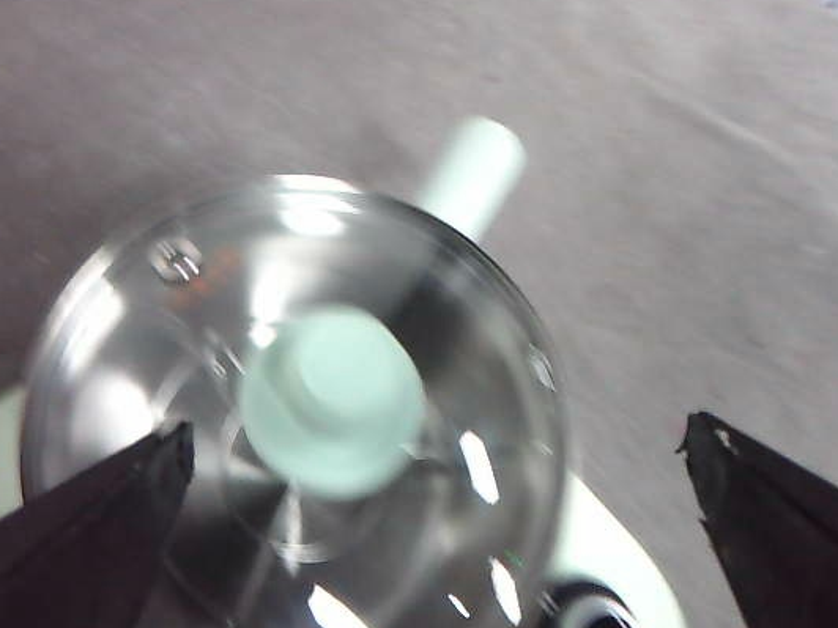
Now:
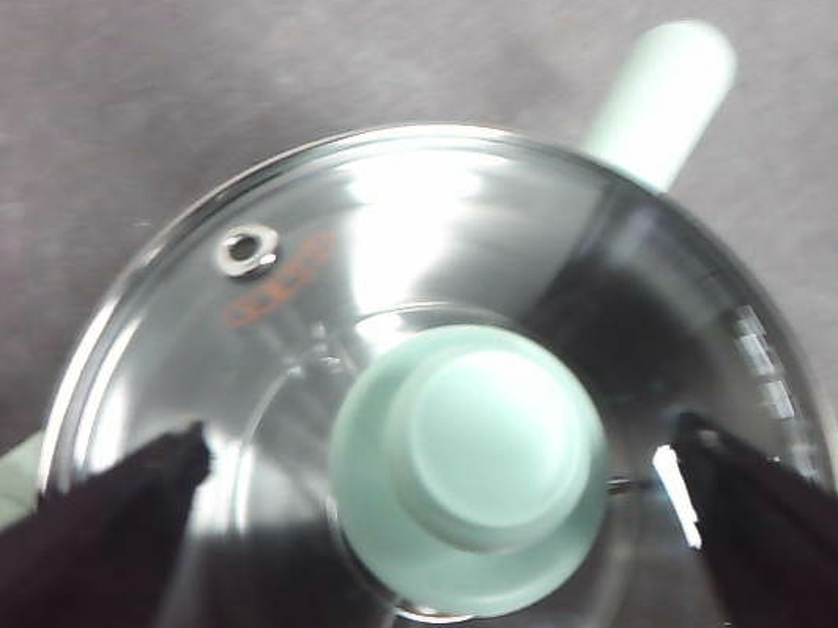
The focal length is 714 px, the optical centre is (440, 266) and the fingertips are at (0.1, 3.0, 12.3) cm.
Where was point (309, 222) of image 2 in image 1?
[224, 245]
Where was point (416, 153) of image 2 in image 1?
[301, 199]
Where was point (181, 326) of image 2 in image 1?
[129, 312]
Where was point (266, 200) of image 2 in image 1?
[191, 226]
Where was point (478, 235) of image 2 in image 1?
[339, 265]
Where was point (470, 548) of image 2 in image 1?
[334, 436]
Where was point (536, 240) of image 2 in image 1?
[381, 272]
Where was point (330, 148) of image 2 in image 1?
[239, 193]
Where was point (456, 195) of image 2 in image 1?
[326, 235]
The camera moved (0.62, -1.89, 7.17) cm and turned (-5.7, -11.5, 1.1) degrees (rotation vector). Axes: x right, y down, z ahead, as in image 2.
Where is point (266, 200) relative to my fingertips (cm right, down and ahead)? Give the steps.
Match in image 1: (191, 226)
Lens distortion: small
With the camera's turn undone = (191, 226) rotated by (5.7, 11.5, -1.1) degrees = (340, 161)
Disparity in x = 340 - 266 = 74 px
Pixels from centre = 340 - 440 = -100 px
Depth = (focal length * move right - pixels from centre * move ahead) / disparity = (714 * 0.62 - (-100) * 7.17) / 74 = (442.68 - (-717)) / 74 = 1159.68 / 74 = 15.7 cm
Right of the camera = (x - centre x) * depth / focal length = (266 - 440) * 15.7 / 714 = -3.8 cm
Down from the camera = (y - centre y) * depth / focal length = (200 - 266) * 15.7 / 714 = -1.5 cm
From the fingertips = (right, down, depth) - fingertips = (-3.8, -1.5, 15.7) - (0.1, 3.0, 12.3) = (-3.9, -4.5, 3.4) cm
Would the fingertips close on that exact spot? no
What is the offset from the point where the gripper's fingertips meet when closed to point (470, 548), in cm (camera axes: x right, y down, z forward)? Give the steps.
Match in image 1: (334, 436)
Lens distortion: small
With the camera's turn undone = (334, 436) rotated by (5.7, 11.5, -1.1) degrees = (481, 362)
Disparity in y = 362 - 548 = -186 px
Pixels from centre = 362 - 266 = 96 px
Depth = (focal length * move down - pixels from centre * move ahead) / disparity = (714 * (-1.89) - 96 * 7.17) / (-186) = (-1349.46 - 688.32) / (-186) = -2037.78 / (-186) = 11.0 cm
Right of the camera = (x - centre x) * depth / focal length = (470 - 440) * 11.0 / 714 = 0.5 cm
Down from the camera = (y - centre y) * depth / focal length = (548 - 266) * 11.0 / 714 = 4.3 cm
From the fingertips = (right, down, depth) - fingertips = (0.5, 4.3, 11.0) - (0.1, 3.0, 12.3) = (0.4, 1.3, -1.3) cm
Would the fingertips close on that exact spot? yes
